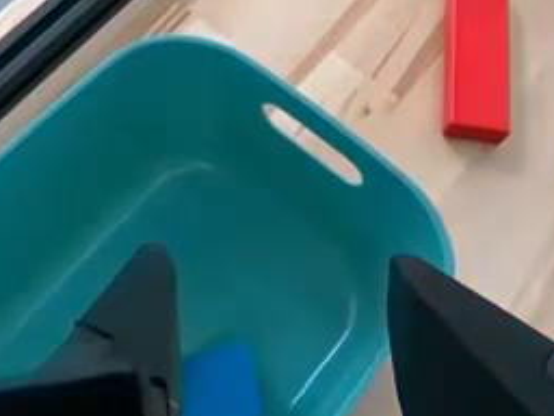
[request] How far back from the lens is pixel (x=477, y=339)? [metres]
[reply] roughly 0.08 metres
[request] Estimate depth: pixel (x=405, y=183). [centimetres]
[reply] roughly 24 centimetres
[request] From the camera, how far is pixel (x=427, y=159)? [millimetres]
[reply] roughly 336 millimetres
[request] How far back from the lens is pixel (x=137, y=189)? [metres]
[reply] roughly 0.31 metres
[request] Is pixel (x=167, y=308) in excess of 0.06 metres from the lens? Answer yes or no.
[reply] yes
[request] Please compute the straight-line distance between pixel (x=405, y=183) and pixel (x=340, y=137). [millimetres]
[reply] roughly 28 millimetres
